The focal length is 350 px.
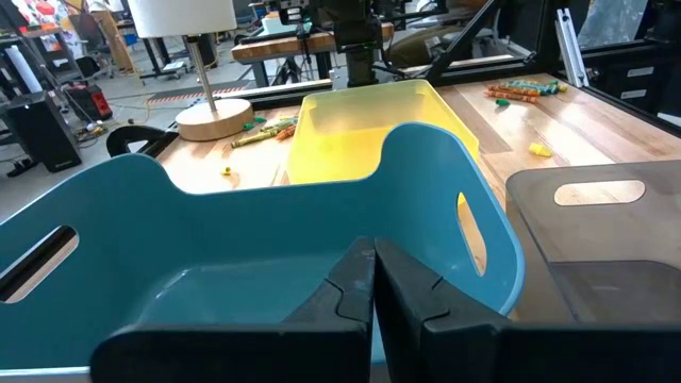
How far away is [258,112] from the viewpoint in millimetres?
725

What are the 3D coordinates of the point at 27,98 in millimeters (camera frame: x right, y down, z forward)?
(-2708, -822, 2922)

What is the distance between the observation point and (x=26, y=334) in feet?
0.683

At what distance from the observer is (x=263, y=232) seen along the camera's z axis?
30.8cm

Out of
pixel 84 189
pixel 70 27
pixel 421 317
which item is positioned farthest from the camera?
pixel 70 27

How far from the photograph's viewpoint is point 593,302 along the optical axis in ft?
0.796

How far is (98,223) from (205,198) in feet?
0.266

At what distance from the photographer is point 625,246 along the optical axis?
28.1 cm

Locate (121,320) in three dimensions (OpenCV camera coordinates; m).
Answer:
(-0.178, 0.102, 0.274)

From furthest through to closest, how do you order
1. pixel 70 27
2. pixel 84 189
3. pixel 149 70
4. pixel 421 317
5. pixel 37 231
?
pixel 149 70
pixel 70 27
pixel 84 189
pixel 37 231
pixel 421 317

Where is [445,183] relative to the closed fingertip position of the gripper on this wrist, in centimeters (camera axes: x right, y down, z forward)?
(5.9, -2.6, 12.1)

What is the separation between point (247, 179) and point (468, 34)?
50.1cm

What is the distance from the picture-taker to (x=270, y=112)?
0.711 m

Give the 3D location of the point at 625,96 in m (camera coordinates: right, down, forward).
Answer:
(0.570, -0.198, 0.686)

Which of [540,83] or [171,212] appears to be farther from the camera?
[540,83]

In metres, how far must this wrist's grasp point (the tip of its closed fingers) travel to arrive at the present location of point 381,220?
0.185

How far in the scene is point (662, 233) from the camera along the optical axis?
0.941ft

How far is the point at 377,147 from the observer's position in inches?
19.69

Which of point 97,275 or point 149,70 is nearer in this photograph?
point 97,275

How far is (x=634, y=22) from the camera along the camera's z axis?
2.055 m

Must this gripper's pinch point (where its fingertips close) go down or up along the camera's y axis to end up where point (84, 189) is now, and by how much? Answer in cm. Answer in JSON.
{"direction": "up", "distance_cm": 2.2}

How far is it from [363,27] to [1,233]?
0.592 meters

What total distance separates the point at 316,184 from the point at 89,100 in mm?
4528

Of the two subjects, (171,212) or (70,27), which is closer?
(171,212)

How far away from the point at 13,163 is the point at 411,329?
4358mm

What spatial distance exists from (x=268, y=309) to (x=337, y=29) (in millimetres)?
540

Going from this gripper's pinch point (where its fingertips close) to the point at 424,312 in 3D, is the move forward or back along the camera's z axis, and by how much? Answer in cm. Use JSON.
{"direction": "back", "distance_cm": 4.8}
